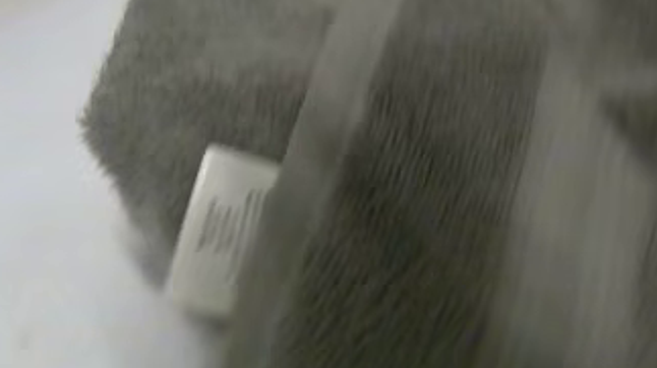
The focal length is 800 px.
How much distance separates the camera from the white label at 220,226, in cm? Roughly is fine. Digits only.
22
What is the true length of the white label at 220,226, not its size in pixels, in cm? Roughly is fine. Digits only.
5
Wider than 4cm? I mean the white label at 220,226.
No
